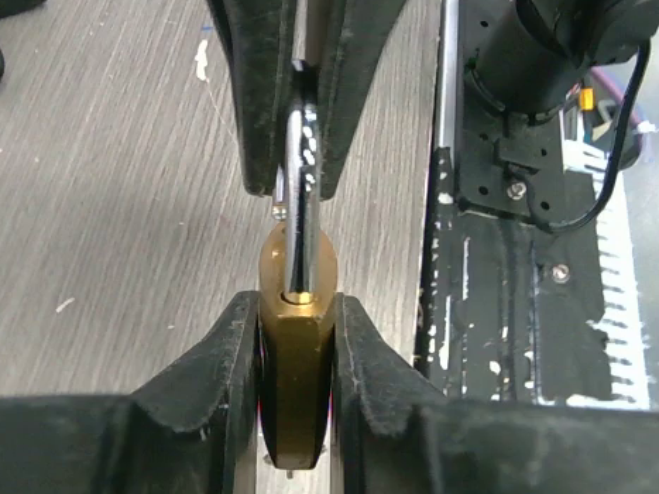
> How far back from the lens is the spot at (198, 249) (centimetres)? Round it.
29
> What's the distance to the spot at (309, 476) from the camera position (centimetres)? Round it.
26
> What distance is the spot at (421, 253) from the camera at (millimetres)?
320
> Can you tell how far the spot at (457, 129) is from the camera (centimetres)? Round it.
36
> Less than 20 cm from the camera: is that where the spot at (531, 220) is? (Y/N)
N
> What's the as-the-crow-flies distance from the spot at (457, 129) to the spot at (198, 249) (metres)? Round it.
0.18
